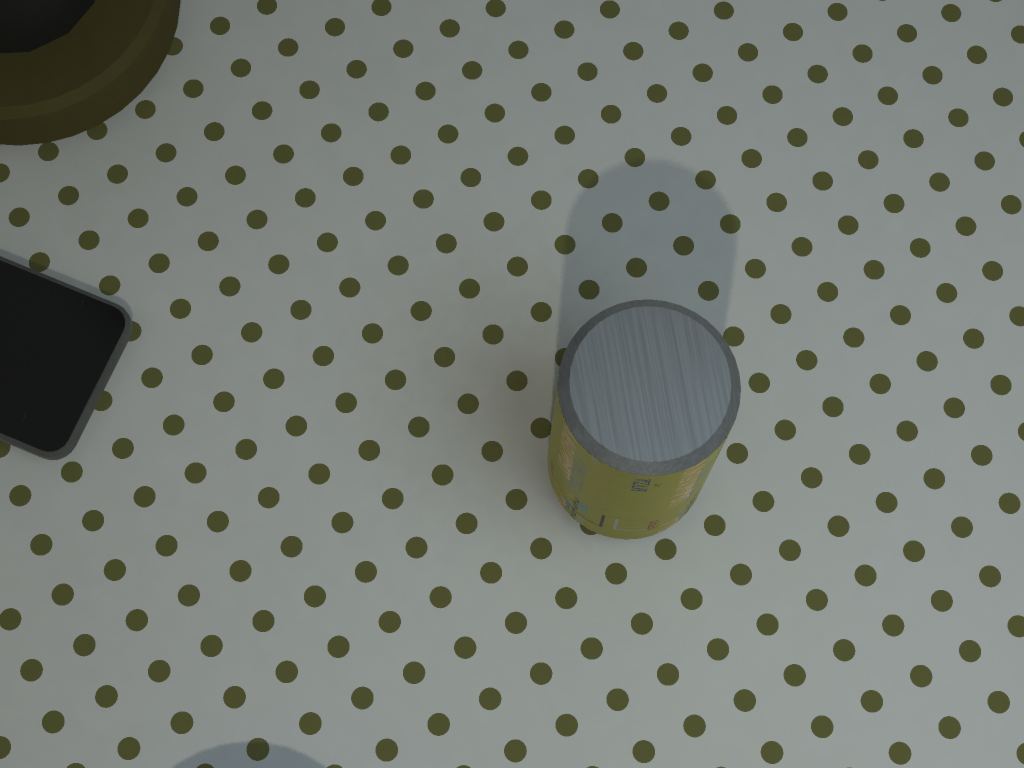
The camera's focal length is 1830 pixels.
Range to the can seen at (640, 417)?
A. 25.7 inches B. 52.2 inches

A. 25.7 inches

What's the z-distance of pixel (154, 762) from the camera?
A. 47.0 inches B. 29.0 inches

B. 29.0 inches

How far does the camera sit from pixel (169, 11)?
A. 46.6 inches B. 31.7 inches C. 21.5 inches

B. 31.7 inches

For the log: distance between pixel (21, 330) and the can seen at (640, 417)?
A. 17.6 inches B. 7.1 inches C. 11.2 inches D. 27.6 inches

C. 11.2 inches

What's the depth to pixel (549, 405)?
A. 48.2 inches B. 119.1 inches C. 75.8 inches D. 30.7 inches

D. 30.7 inches

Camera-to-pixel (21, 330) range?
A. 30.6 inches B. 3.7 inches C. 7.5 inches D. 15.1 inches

A. 30.6 inches

